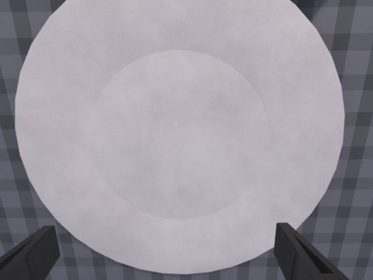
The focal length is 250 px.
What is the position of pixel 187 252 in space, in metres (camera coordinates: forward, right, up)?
(0.244, 0.001, -0.110)

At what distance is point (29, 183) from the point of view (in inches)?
9.29

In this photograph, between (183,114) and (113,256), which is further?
(113,256)

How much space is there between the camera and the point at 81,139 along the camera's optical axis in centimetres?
21.5

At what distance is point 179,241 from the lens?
24.2cm

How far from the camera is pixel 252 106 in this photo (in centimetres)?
20.6

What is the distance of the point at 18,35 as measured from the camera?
19.4 centimetres

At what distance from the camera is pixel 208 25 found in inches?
7.13

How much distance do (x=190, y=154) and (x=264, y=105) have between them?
0.074m

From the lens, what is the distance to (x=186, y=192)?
9.14 inches

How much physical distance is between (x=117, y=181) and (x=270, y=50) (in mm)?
169

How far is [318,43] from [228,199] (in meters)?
0.147

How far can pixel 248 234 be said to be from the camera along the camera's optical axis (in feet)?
0.776

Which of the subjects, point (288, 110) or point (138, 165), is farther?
point (138, 165)

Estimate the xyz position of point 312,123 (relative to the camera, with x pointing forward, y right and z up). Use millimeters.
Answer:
(201, 101, 13)

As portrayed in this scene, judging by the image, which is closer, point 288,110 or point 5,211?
point 288,110

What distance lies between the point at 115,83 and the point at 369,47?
0.200 meters
